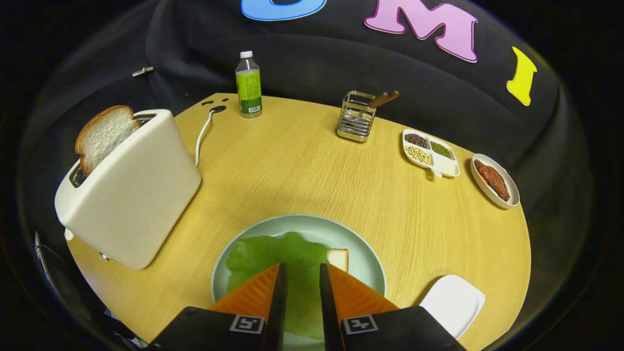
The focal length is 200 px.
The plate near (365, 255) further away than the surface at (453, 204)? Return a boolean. False
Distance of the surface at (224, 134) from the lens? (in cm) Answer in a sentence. The surface at (224, 134) has a depth from the camera of 45.4 centimetres.
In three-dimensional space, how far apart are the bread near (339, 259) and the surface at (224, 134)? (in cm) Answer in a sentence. As the crow flies, the bread near (339, 259) to the surface at (224, 134) is 42.3 centimetres.
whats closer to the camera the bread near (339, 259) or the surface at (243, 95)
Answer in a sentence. Of the bread near (339, 259) and the surface at (243, 95), the one in front from the camera's view is the bread near (339, 259).
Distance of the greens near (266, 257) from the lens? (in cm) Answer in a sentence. From the look of it, the greens near (266, 257) are 20.2 centimetres from the camera.
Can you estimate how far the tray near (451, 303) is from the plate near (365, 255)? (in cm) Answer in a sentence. From the plate near (365, 255) to the tray near (451, 303) it is 17.8 centimetres.
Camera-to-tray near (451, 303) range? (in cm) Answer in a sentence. The tray near (451, 303) is at a depth of 16.7 centimetres.
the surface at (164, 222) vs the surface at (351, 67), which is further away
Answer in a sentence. For the surface at (164, 222) versus the surface at (351, 67), the deeper object is the surface at (351, 67).
